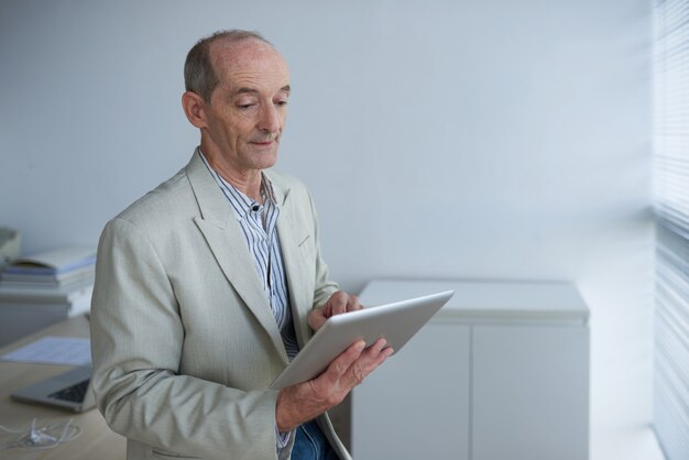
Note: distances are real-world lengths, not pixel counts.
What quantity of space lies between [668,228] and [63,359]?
222 centimetres

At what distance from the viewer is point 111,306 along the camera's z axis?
1.46 meters

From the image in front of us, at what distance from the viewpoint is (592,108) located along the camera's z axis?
3.24 metres

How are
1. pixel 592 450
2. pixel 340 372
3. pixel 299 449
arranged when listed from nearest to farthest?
1. pixel 340 372
2. pixel 299 449
3. pixel 592 450

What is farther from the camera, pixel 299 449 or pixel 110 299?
pixel 299 449

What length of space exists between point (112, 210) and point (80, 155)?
293mm

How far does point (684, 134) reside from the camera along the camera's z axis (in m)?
2.76

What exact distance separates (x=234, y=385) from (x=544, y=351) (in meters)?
1.62

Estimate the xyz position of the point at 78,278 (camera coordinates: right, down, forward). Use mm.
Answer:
(-1156, 213, 3516)

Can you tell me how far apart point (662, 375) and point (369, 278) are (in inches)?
48.3

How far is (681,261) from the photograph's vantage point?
111 inches

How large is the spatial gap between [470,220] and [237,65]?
1948mm

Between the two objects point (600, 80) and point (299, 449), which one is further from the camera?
point (600, 80)

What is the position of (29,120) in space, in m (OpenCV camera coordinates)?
(-1.47, -0.51, 3.77)

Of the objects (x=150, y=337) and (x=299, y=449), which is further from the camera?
(x=299, y=449)

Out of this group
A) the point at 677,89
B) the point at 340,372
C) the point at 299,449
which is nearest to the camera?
the point at 340,372

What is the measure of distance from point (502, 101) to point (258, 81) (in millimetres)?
1897

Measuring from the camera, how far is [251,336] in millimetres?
1601

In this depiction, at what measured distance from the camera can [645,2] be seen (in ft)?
10.4

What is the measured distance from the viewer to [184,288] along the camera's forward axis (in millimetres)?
1514

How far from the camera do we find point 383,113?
3395mm

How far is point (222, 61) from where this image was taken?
1610 mm

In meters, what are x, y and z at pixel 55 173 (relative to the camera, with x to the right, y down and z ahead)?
(-1.34, -0.26, 3.76)
